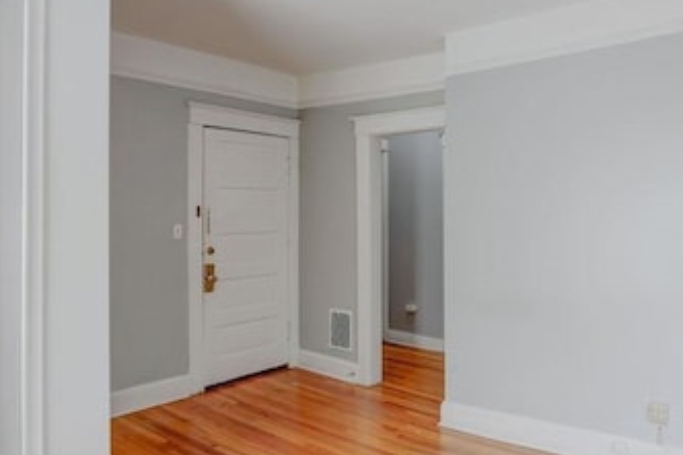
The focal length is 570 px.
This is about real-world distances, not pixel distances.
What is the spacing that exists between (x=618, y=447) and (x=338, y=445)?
1598mm

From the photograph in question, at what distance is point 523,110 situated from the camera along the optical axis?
11.4 ft

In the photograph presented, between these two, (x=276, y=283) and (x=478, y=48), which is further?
(x=276, y=283)

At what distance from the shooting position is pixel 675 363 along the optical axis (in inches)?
116

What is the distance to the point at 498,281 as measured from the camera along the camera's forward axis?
3.62 meters

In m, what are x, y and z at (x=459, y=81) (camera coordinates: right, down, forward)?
(0.80, -0.98, 3.76)

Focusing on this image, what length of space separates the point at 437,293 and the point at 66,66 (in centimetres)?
471

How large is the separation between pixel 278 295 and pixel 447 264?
72.3 inches

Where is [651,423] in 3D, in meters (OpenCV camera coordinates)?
(1.68, 1.05, 3.03)

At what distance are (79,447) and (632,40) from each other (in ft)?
10.8

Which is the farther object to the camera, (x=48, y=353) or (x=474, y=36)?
(x=474, y=36)

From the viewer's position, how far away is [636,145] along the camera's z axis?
3.07m

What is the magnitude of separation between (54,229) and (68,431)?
0.74 m

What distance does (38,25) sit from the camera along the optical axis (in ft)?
6.56

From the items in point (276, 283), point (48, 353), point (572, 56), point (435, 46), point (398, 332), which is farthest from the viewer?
point (398, 332)

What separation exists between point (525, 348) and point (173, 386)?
2610 mm

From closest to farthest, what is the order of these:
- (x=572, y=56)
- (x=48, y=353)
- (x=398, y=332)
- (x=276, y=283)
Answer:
(x=48, y=353), (x=572, y=56), (x=276, y=283), (x=398, y=332)

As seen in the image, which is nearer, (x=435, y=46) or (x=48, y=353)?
(x=48, y=353)

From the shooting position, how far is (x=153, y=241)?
4285 millimetres

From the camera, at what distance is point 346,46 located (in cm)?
415

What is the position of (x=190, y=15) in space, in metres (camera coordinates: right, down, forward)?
(-0.95, -1.34, 3.58)

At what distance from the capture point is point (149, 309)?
167 inches

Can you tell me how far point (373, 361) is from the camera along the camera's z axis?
15.7 feet
